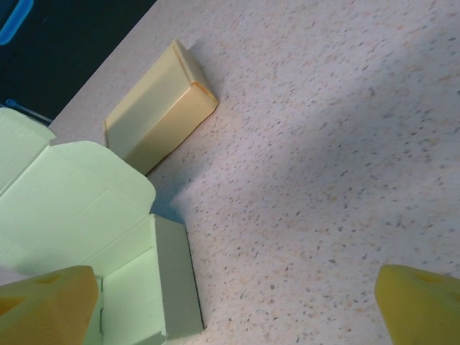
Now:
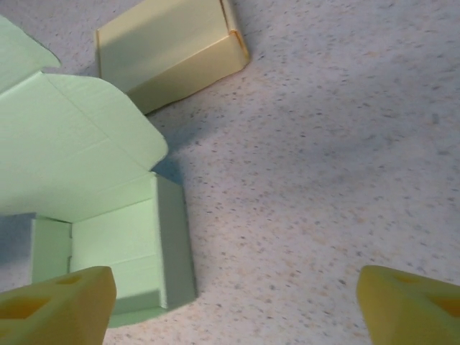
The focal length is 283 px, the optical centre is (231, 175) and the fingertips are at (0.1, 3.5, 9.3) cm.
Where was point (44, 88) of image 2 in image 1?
[53, 158]
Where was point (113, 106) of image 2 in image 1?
[103, 160]
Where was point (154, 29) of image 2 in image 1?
[141, 104]
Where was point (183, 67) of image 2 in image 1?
[164, 122]
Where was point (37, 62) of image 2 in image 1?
[45, 138]
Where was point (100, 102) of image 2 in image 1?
[93, 159]
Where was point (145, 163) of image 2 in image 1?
[143, 206]
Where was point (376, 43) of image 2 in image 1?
[309, 54]
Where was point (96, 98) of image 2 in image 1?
[89, 156]
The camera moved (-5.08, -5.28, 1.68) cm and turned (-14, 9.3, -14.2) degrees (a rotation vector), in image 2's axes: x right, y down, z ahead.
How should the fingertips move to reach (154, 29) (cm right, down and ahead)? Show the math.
In image 1: (141, 104)
Lens distortion: small
Without the rotation = (141, 104) rotated by (14, -9.3, 14.2) degrees = (108, -15)
Disparity in x = 108 − 154 = -46 px
Pixels from centre = 108 − 231 = -123 px
Depth = (focal length × move right − pixels from centre × move ahead) / disparity = (283 × (-5.08) − (-123) × 1.68) / (-46) = (-1437.64 − (-206.64)) / (-46) = -1231 / (-46) = 26.8 cm
Right of the camera = (x − centre x) × depth / focal length = (154 − 231) × 26.8 / 283 = -7.3 cm
Down from the camera = (y − centre y) × depth / focal length = (29 − 175) × 26.8 / 283 = -13.8 cm
Offset = (right, down, depth) − fingertips = (-7.3, -13.8, 26.8) − (0.1, 3.5, 9.3) = (-7.4, -17.3, 17.5) cm
If I closed now, would that point be between the fingertips? no
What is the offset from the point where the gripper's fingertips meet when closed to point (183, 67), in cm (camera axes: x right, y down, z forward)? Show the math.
In image 1: (164, 122)
Lens distortion: small
Without the rotation = (164, 122) rotated by (14, -9.3, 14.2) degrees = (132, 17)
Disparity in x = 132 − 183 = -51 px
Pixels from centre = 132 − 231 = -99 px
Depth = (focal length × move right − pixels from centre × move ahead) / disparity = (283 × (-5.08) − (-99) × 1.68) / (-51) = (-1437.64 − (-166.32)) / (-51) = -1271.32 / (-51) = 24.9 cm
Right of the camera = (x − centre x) × depth / focal length = (183 − 231) × 24.9 / 283 = -4.2 cm
Down from the camera = (y − centre y) × depth / focal length = (67 − 175) × 24.9 / 283 = -9.5 cm
Offset = (right, down, depth) − fingertips = (-4.2, -9.5, 24.9) − (0.1, 3.5, 9.3) = (-4.3, -13.0, 15.6) cm
If I closed now, would that point be between the fingertips? no
